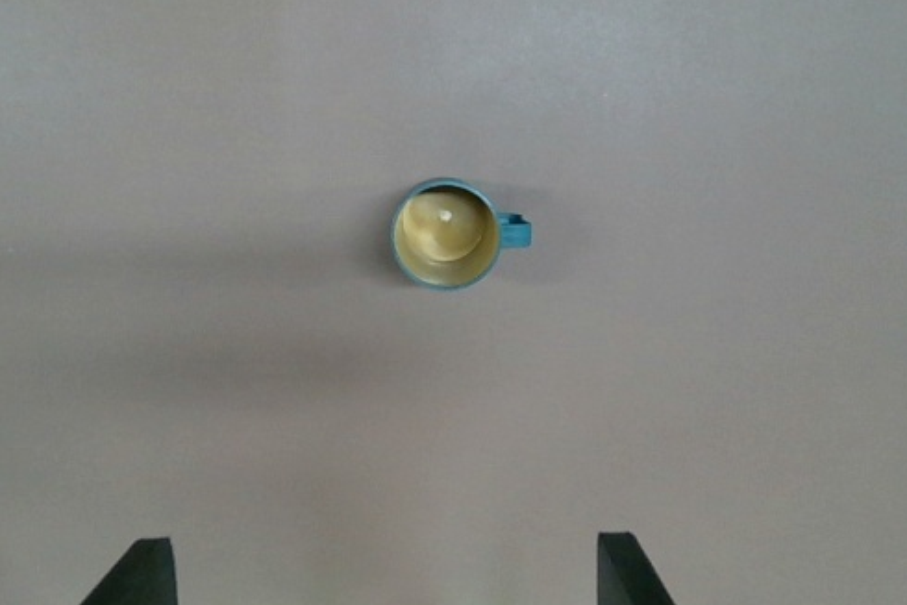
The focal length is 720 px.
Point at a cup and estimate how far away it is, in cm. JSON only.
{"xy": [452, 234], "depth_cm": 60.7}
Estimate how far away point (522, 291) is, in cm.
63.5
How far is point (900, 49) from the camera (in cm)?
58.4
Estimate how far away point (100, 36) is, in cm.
59.1
